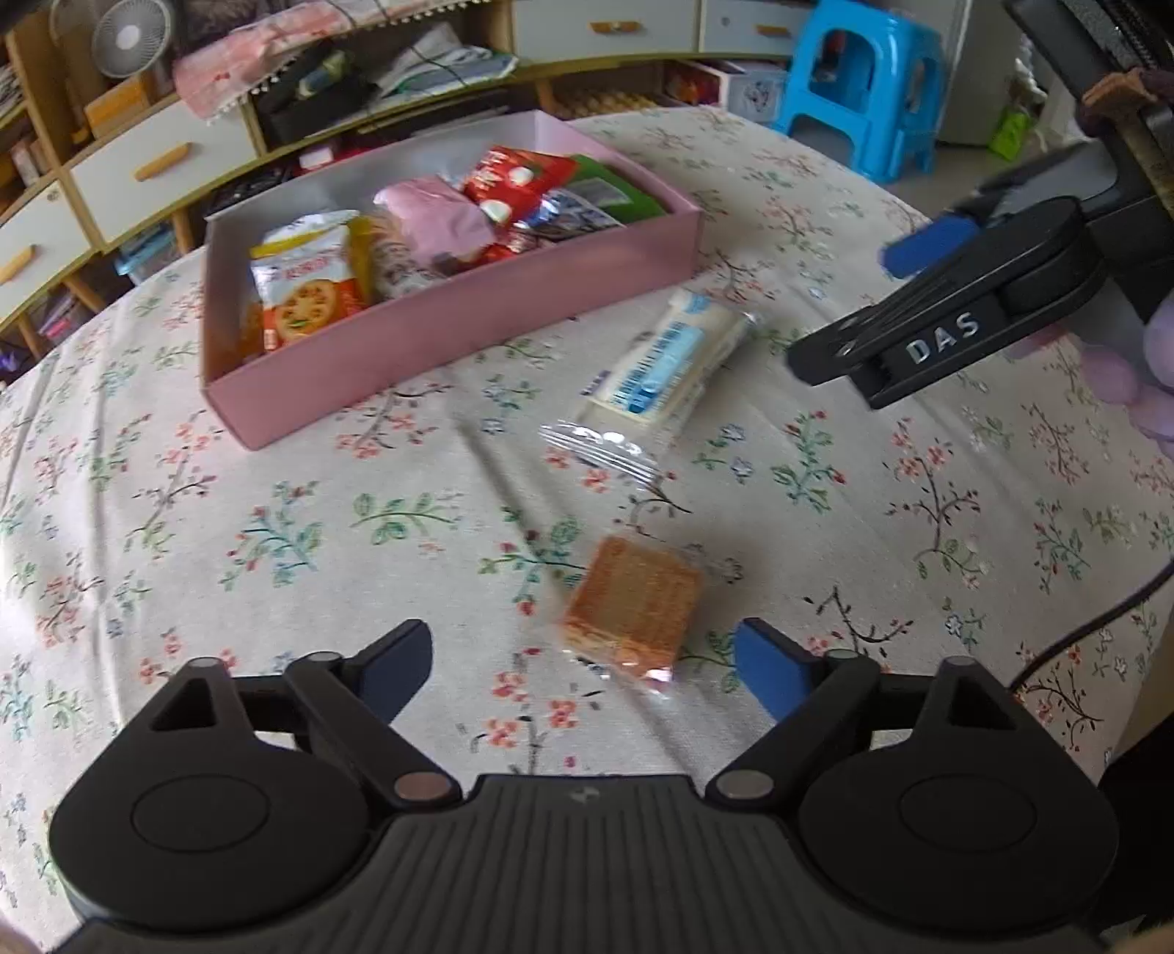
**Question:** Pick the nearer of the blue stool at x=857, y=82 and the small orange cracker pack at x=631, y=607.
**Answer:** Closer: the small orange cracker pack

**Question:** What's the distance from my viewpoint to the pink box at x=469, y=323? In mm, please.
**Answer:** The pink box at x=469, y=323 sits about 233 mm away.

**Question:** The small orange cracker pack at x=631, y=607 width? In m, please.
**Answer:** 0.036 m, roughly.

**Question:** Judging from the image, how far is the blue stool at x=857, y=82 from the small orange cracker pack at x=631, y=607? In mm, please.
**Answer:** The distance is about 1740 mm.

